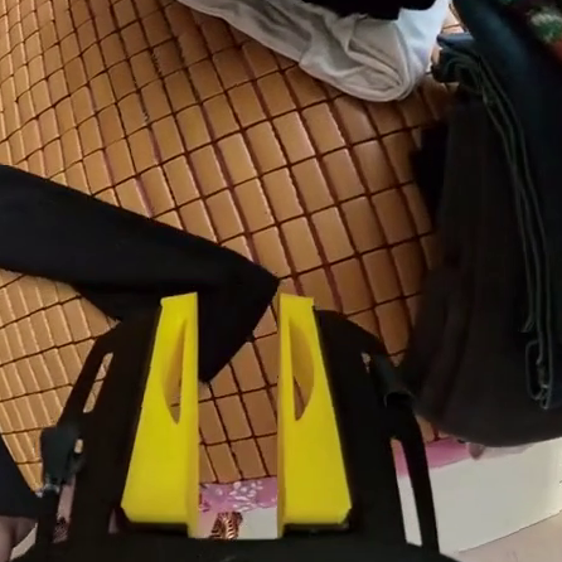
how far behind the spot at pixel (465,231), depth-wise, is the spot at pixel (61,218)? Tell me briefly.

Close to 3.1 inches.

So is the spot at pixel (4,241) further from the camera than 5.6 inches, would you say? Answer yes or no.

Yes.

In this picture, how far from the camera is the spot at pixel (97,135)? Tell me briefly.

It's 9.5 inches away.

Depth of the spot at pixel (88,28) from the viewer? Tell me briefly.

Somewhere near 9.3 inches.

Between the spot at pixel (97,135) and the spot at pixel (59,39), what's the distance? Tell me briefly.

My estimate is 5.0 inches.

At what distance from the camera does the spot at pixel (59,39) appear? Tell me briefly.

It's 9.5 inches away.

